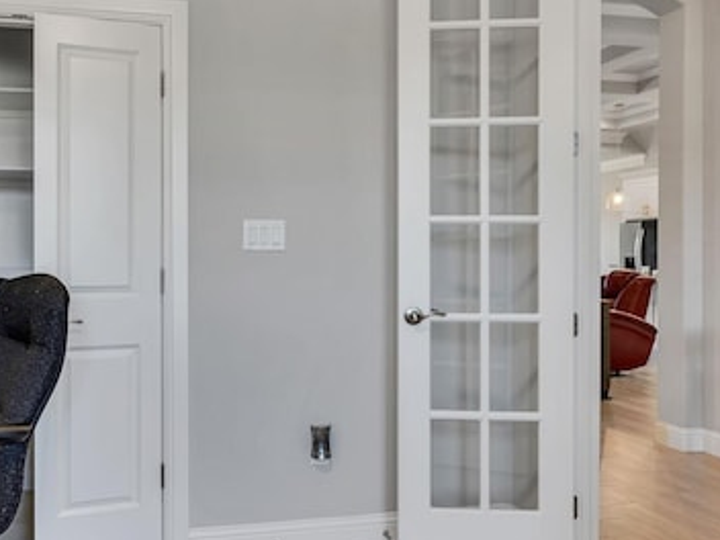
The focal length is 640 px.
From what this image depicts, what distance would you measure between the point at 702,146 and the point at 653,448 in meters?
1.87

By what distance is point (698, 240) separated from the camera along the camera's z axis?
4282mm

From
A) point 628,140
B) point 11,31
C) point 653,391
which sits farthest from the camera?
point 628,140

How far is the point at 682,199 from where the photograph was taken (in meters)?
4.30

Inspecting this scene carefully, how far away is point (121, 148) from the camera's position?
90.6 inches

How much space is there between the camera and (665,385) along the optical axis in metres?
4.39

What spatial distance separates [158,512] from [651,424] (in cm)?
375

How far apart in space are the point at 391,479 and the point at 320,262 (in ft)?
3.10

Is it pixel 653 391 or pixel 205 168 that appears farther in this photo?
pixel 653 391

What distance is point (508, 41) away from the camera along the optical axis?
251 cm

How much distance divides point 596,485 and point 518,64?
5.20 feet

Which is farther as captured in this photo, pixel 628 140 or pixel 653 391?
pixel 628 140

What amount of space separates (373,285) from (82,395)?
4.05 ft

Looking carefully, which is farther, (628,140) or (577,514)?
(628,140)

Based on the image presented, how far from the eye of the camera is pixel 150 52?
2341mm

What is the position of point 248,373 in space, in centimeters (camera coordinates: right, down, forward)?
(-45, 41, 252)

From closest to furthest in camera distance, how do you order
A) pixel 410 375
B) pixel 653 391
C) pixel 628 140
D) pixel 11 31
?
pixel 410 375 < pixel 11 31 < pixel 653 391 < pixel 628 140

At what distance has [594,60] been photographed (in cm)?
250

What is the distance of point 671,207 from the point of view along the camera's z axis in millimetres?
4349

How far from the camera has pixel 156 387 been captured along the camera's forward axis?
2.39m

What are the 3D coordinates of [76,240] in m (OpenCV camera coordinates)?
(-1.05, -0.11, 2.23)

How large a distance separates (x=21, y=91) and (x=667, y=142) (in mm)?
3797

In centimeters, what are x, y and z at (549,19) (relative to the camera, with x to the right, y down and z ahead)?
(66, -90, 244)
